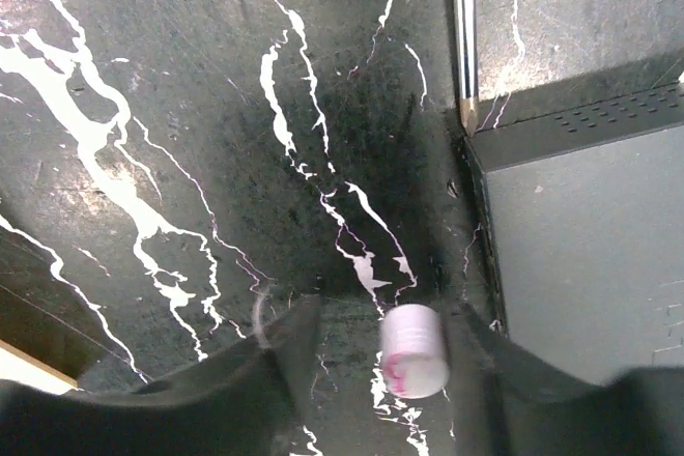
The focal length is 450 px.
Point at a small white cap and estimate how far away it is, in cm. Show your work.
Position in the image: (412, 344)
Opposite edges: (403, 305), (420, 397)
Size in the image = √((420 - 403)² + (397 - 305)²) = 94 px
Physical size ≈ 2.7 cm
Distance from the camera = focal length × physical size / size in the image = 450 × 2.7 / 94 = 12.9 cm
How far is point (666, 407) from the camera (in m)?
0.032
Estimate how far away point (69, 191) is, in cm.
12.9
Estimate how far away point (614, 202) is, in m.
0.113
